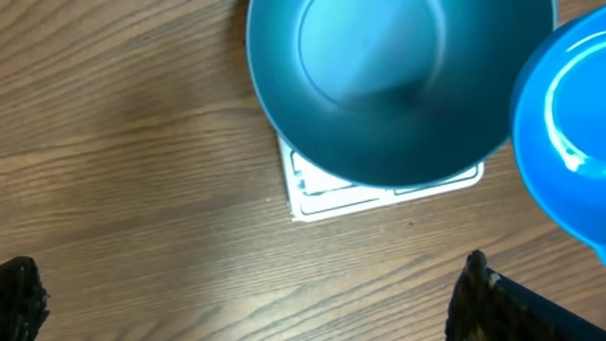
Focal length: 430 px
The white scale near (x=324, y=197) sits 23.9cm from the gripper's fingertips.
Along the gripper's pointing direction, the teal bowl near (x=401, y=17) lies ahead of the fingertips by 22.0cm.
Depth aside, aligning with the teal bowl near (x=401, y=17) needs a move of 9.9cm to the right and 1.4cm up.
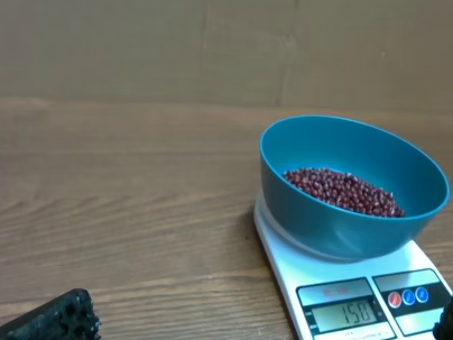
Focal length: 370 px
The teal bowl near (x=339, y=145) sits 31.8cm from the gripper's fingertips.
Along the gripper's pointing direction, the white kitchen scale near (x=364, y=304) lies ahead of the fingertips by 15.3cm.
